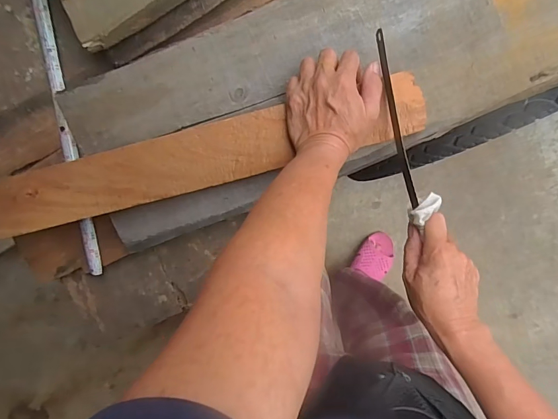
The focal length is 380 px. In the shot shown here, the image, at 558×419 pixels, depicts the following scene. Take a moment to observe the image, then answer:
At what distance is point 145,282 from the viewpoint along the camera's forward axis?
54.8 centimetres

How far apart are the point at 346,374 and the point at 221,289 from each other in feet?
0.757

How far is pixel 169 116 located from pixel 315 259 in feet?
1.005

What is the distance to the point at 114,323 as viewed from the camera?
1.853 feet

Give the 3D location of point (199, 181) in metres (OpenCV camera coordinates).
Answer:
(-0.094, -0.034, 0.456)

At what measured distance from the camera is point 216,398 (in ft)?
0.484

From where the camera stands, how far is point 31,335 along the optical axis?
1413mm

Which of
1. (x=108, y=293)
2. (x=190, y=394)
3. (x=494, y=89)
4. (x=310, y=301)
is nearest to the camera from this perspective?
(x=190, y=394)

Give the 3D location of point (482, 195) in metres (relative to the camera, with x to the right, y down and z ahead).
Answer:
(0.590, -0.041, 1.081)

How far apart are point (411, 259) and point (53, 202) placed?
42.8cm

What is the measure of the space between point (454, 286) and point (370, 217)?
0.769 metres

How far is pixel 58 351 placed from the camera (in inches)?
57.86

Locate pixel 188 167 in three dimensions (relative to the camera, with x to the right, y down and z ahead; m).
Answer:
(-0.106, -0.050, 0.452)

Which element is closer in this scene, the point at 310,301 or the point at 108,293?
the point at 310,301

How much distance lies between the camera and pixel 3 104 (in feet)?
1.756

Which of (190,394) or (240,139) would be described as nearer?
(190,394)

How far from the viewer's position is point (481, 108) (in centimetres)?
43.3

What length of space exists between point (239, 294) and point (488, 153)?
1.067 metres

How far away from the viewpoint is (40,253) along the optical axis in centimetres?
55.4

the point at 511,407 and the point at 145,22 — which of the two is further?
the point at 145,22

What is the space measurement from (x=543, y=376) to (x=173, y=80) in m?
1.315

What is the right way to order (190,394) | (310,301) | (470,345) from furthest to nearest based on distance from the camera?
1. (470,345)
2. (310,301)
3. (190,394)

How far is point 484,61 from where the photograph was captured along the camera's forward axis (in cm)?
42.4
